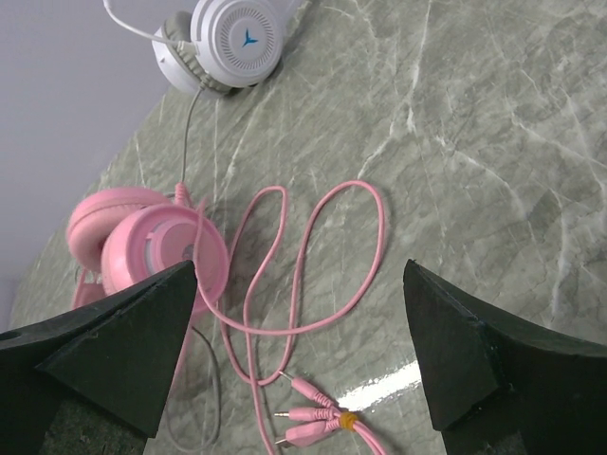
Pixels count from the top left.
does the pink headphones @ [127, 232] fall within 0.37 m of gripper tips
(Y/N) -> Y.
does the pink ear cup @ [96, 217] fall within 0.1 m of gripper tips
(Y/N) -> N.
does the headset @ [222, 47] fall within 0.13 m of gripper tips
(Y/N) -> N.
